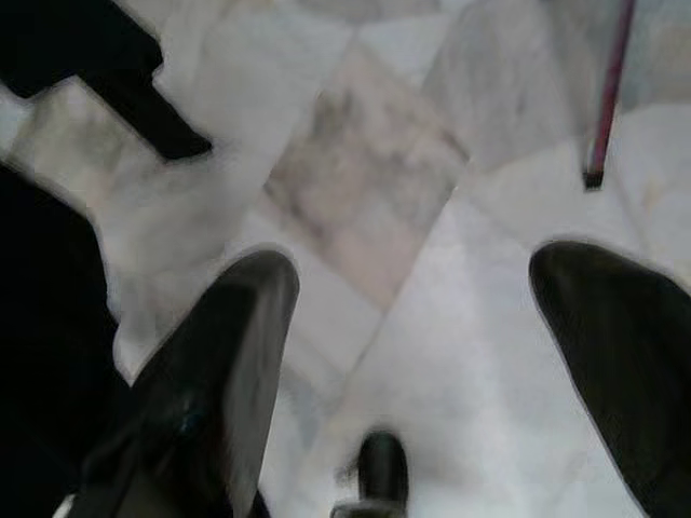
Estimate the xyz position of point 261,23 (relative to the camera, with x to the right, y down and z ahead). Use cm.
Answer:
(-16.8, -45.9, 86.2)

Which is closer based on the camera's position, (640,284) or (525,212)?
(640,284)

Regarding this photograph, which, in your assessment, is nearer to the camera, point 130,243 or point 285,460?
point 285,460

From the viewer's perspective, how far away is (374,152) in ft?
2.426

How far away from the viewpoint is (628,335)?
0.067 meters

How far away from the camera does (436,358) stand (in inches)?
25.51

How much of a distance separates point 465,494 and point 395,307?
276mm

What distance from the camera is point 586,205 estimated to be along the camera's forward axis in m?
0.649

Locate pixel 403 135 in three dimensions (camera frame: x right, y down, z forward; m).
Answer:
(0.095, -0.201, 0.735)

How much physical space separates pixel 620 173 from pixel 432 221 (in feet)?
0.928

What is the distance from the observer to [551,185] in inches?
26.20

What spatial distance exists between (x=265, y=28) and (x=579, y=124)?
1.977 feet

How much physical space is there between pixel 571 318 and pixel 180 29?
1.019 m

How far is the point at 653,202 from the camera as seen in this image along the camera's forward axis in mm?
631

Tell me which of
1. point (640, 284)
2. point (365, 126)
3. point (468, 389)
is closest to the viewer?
point (640, 284)

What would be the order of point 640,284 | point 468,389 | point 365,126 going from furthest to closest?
point 365,126, point 468,389, point 640,284

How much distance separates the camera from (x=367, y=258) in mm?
702

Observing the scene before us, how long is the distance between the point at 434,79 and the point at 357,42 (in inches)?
6.63

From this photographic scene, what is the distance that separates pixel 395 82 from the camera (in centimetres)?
76.4

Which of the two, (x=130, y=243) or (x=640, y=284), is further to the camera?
(x=130, y=243)

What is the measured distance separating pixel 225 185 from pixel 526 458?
2.149 ft

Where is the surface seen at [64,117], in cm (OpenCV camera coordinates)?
(-59.4, -29.1, 91.7)

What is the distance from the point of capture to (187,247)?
80.4cm
